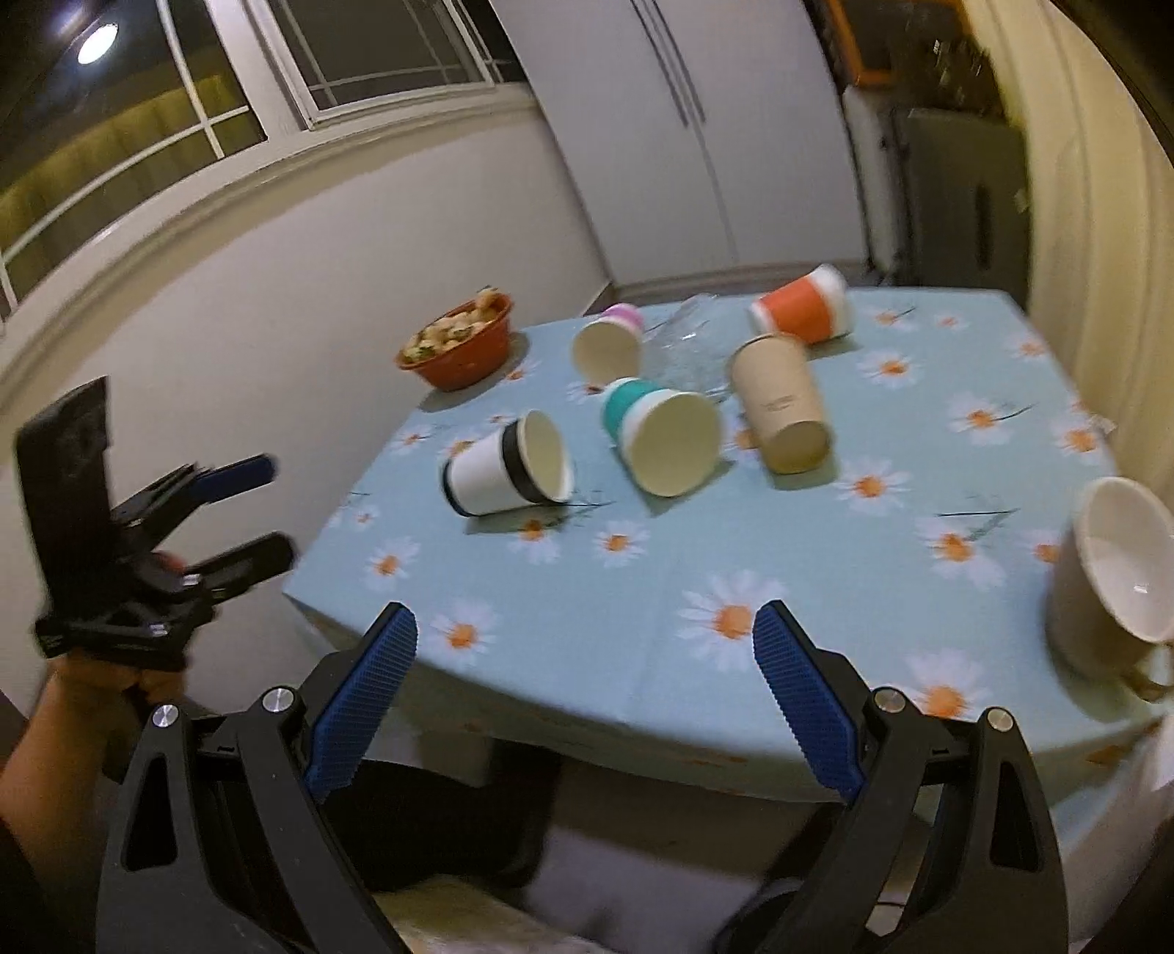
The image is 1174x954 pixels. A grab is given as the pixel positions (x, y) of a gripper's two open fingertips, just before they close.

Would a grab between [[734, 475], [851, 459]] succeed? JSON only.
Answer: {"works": false, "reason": "slips"}

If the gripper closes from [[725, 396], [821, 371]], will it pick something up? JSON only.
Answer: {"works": true}

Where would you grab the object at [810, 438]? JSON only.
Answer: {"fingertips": [[729, 415], [829, 394]]}

